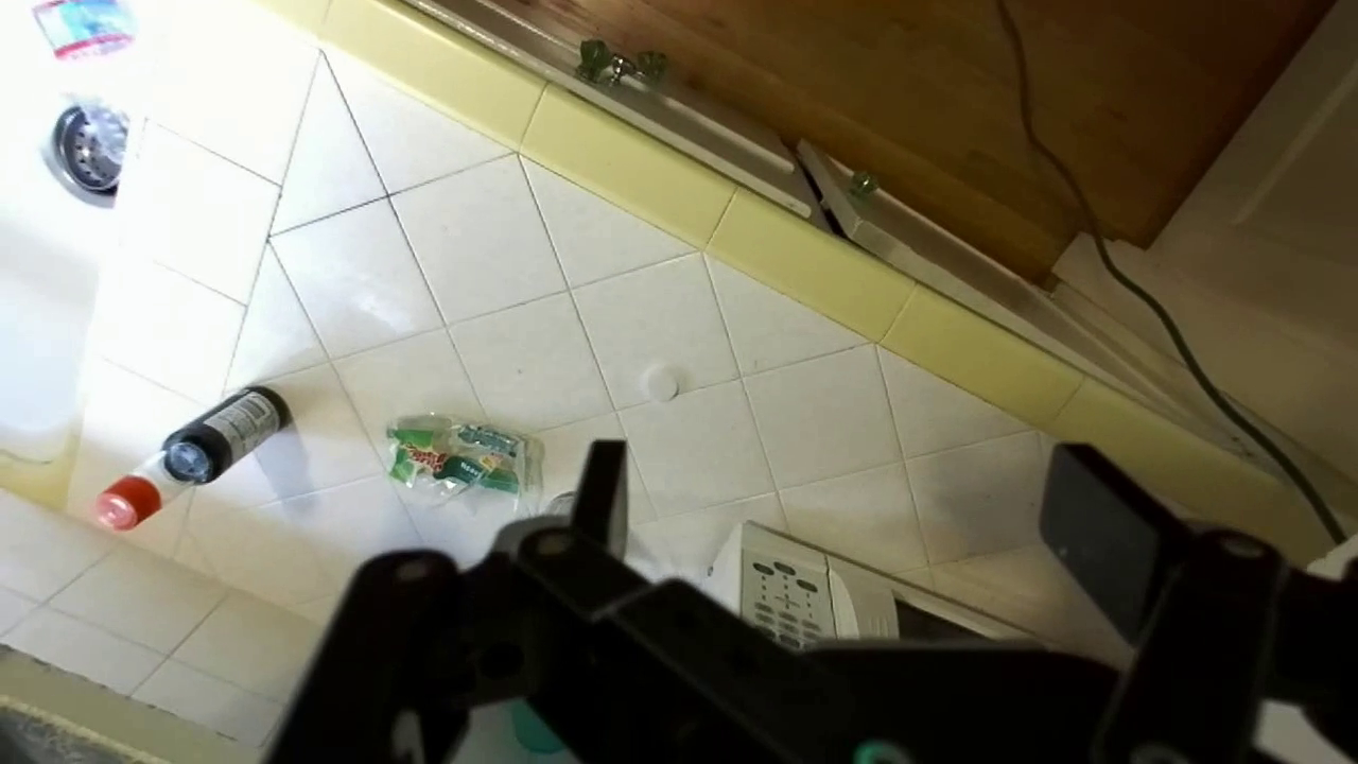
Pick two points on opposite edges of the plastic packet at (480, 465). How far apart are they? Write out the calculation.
Physical size ≈ 12.6 cm
Edge pixels: (389, 453), (539, 473)
Apparent size = sqrt((539 - 389)^2 + (473 - 453)^2) = 151 px
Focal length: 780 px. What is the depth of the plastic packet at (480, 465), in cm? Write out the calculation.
Depth = focal length * physical size / apparent size = 780 * 12.6 / 151 = 65.1 cm
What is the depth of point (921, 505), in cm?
67.0
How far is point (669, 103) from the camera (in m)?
0.88
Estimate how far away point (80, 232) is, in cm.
81.8
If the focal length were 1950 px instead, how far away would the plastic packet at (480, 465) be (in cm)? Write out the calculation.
Depth = focal length * physical size / apparent size = 1950 * 12.6 / 151 = 162.7 cm
